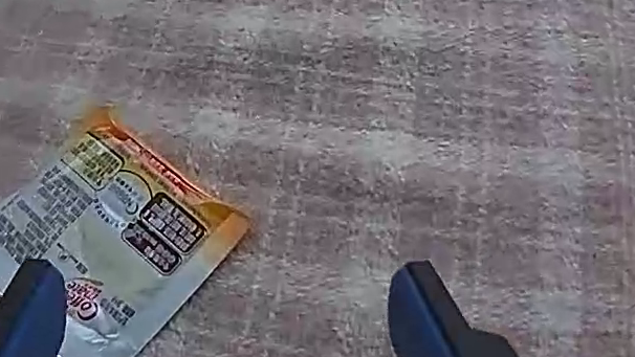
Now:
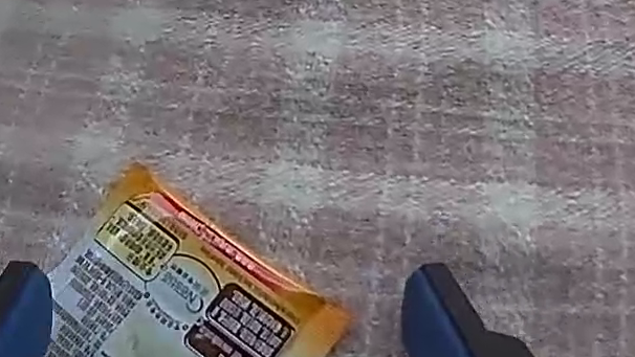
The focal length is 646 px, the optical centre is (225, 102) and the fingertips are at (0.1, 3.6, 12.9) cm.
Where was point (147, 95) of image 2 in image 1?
[112, 56]
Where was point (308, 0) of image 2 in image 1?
out of view
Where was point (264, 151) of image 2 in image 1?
[197, 99]
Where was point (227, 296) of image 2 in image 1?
[156, 202]
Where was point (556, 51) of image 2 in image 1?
[441, 34]
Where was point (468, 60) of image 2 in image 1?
[366, 38]
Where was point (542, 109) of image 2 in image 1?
[423, 77]
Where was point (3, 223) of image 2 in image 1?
out of view
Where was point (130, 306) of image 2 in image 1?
[82, 208]
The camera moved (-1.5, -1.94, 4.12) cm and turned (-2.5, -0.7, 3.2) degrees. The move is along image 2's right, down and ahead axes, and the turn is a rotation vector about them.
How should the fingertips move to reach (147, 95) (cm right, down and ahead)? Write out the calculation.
Match in image 1: (112, 56)
Lens distortion: small
Corrected for the turn = (112, 56) rotated by (2.5, 0.7, -3.2) degrees = (117, 34)
Parallax in y = 34 − 95 = -61 px
Pixels from centre = 34 − 102 = -68 px
Depth = (focal length × move down − pixels from centre × move ahead) ÷ parallax = (646 × (-1.94) − (-68) × 4.12) ÷ (-61) = (-1253.24 − (-280.16)) ÷ (-61) = -973.08 ÷ (-61) = 16.0 cm
Right of the camera = (x − centre x) × depth ÷ focal length = (147 − 225) × 16.0 ÷ 646 = -1.9 cm
Down from the camera = (y − centre y) × depth ÷ focal length = (95 − 102) × 16.0 ÷ 646 = -0.2 cm
From the fingertips = (right, down, depth) − fingertips = (-1.9, -0.2, 16.0) − (0.1, 3.6, 12.9) = (-2.0, -3.8, 3.1) cm
Would the fingertips close on that exact spot? no
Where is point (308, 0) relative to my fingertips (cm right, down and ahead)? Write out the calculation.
Match in image 1: out of view, so can't triangulate
Depth ≈ 16.3 cm
Right of the camera = (x − centre x) × depth ÷ focal length = (308 − 225) × 16.3 ÷ 646 = 2.1 cm
Down from the camera = (y − centre y) × depth ÷ focal length = (0 − 102) × 16.3 ÷ 646 = -2.6 cm
From the fingertips = (right, down, depth) − fingertips = (2.1, -2.6, 16.3) − (0.1, 3.6, 12.9) = (2.0, -6.2, 3.4) cm
Would the fingertips close on that exact spot? no
